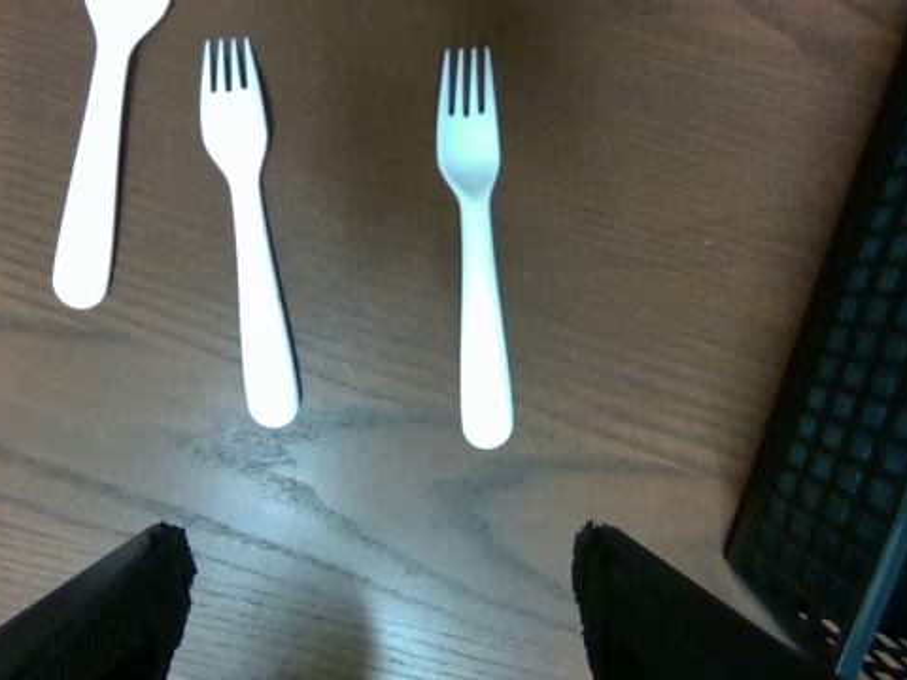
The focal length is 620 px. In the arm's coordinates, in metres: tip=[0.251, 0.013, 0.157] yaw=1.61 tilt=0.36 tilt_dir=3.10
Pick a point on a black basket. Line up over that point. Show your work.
Black basket: pixel (853, 537)
Where the gripper would land: (363, 380)
Offset right in the picture ≈ 0.165 m
Offset up in the picture ≈ -0.043 m
Picture right, in the arm's axes = (cos(yaw), sin(yaw)) = (cos(1.61), sin(1.61)) = (-0.039, 0.999)
Picture up, in the arm's axes = (-sin(yaw), cos(yaw)) = (-0.999, -0.039)
Move = offset right × picture right + offset up × picture up = 0.165 × (-0.039, 0.999) + (-0.043) × (-0.999, -0.039) = (0.037, 0.167) m
Target = tip + move = (0.251, 0.013) + (0.037, 0.167) = (0.288, 0.180) m
Length of the move = √(0.037² + 0.167²) = 0.171 m
Lined up to begin with (within 0.02 m)? 0.171 ≥ 0.02, so no
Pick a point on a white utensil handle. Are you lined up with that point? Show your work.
White utensil handle: pixel (488, 408)
Where the gripper would land: (363, 380)
Offset right in the picture ≈ 0.054 m
Offset up in the picture ≈ -0.012 m
Picture right, in the arm's axes = (cos(yaw), sin(yaw)) = (cos(1.61), sin(1.61)) = (-0.039, 0.999)
Picture up, in the arm's axes = (-sin(yaw), cos(yaw)) = (-0.999, -0.039)
Move = offset right × picture right + offset up × picture up = 0.054 × (-0.039, 0.999) + (-0.012) × (-0.999, -0.039) = (0.010, 0.054) m
Target = tip + move = (0.251, 0.013) + (0.010, 0.054) = (0.261, 0.067) m
Length of the move = √(0.010² + 0.054²) = 0.055 m
Lined up (within 0.02 m)? 0.055 ≥ 0.02, so no
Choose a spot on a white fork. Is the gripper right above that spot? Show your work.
White fork: pixel (467, 129)
Where the gripper would land: (363, 380)
Offset right in the picture ≈ 0.041 m
Offset up in the picture ≈ 0.103 m
Picture right, in the arm's axes = (cos(yaw), sin(yaw)) = (cos(1.61), sin(1.61)) = (-0.039, 0.999)
Picture up, in the arm's axes = (-sin(yaw), cos(yaw)) = (-0.999, -0.039)
Move = offset right × picture right + offset up × picture up = 0.041 × (-0.039, 0.999) + 0.103 × (-0.999, -0.039) = (-0.104, 0.037) m
Target = tip + move = (0.251, 0.013) + (-0.104, 0.037) = (0.147, 0.050) m
Length of the move = √((-0.104)² + 0.037²) = 0.110 m
Lined up (within 0.02 m)? 0.110 ≥ 0.02, so no
